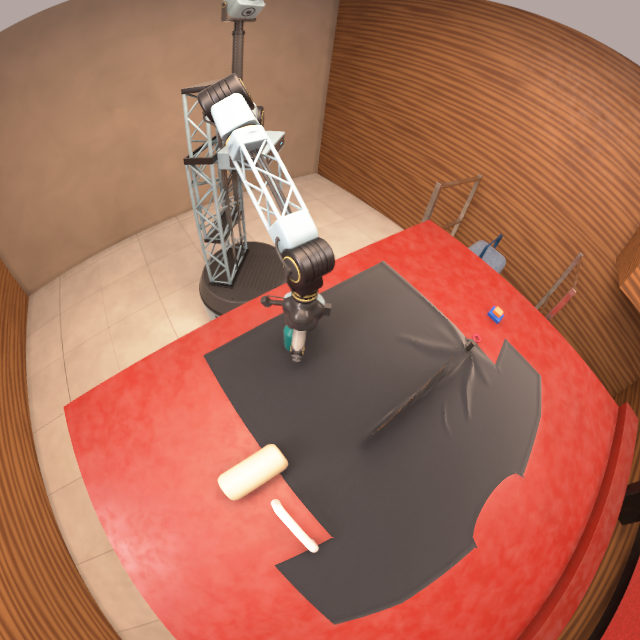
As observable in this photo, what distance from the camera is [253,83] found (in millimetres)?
1822

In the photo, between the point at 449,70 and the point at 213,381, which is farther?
the point at 449,70

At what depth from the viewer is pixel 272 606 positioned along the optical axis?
376 millimetres

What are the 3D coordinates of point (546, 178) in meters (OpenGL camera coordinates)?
(1.527, 0.954, -1.252)

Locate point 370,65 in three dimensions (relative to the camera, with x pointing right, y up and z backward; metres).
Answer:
(0.460, 2.319, -1.742)

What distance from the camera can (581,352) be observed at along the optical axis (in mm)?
1507

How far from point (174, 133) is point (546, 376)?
295.2cm

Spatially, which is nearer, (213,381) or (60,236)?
(213,381)

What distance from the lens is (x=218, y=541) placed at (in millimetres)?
460

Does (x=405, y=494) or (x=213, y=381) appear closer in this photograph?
(x=405, y=494)

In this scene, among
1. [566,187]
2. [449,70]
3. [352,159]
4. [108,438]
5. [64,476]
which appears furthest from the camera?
[352,159]

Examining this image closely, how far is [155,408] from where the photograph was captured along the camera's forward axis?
0.629m

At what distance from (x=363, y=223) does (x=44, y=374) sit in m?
3.030

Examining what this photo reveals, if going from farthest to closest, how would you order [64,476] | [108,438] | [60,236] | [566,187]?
1. [60,236]
2. [566,187]
3. [64,476]
4. [108,438]

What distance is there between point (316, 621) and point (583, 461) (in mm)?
1032

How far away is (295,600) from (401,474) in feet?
1.350

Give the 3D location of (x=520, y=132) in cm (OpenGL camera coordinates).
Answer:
(135.9, 127.1, -122.1)

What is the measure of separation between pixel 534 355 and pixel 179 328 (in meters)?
1.935

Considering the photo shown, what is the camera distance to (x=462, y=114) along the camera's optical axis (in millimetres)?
1476

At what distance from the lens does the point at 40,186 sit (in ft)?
3.913

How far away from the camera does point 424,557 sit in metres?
0.466

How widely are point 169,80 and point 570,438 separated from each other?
322.2 centimetres

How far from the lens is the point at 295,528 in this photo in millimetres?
448
